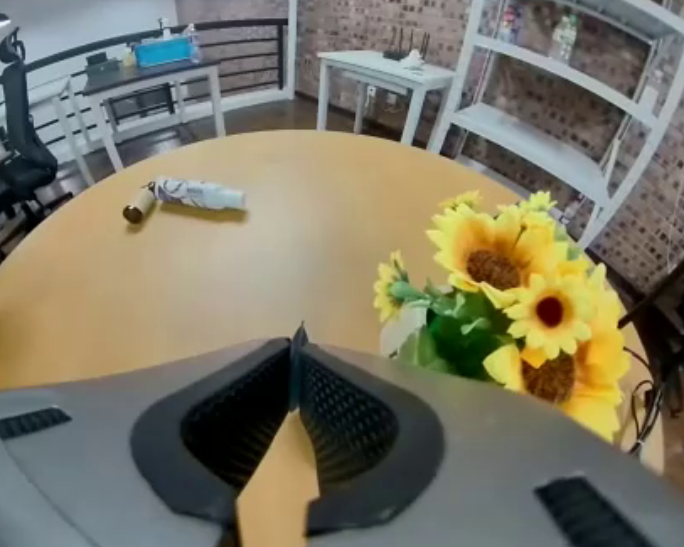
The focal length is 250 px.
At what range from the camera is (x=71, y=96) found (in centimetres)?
106.1

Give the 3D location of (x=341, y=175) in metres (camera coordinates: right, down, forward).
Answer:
(0.002, -0.171, 0.425)

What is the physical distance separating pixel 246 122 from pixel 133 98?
1.257 meters

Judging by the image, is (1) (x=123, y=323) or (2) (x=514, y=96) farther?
(2) (x=514, y=96)

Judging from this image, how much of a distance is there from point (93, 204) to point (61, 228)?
0.068 metres

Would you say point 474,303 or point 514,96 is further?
point 514,96

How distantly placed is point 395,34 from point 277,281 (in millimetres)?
2393

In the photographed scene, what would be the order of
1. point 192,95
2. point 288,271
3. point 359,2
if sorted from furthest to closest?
point 192,95
point 359,2
point 288,271

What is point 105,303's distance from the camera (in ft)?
0.717

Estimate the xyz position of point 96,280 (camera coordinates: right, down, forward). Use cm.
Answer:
(-29.4, 2.7, 22.9)

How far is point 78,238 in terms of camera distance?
9.86 inches

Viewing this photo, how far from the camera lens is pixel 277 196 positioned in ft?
1.205

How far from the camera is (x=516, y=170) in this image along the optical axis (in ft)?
5.488

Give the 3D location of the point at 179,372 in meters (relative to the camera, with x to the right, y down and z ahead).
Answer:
(-0.051, 0.035, 0.073)

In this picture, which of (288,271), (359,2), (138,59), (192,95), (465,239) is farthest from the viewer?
(192,95)

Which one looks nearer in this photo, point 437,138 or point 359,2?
point 437,138

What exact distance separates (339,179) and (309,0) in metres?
3.029

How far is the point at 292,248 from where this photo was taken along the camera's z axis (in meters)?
0.315

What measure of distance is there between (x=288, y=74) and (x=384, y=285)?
11.153 ft

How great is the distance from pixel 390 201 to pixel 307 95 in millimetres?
3072

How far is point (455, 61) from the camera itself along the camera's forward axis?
1.449 meters

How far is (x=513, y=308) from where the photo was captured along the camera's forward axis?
0.106 m

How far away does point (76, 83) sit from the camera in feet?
3.652
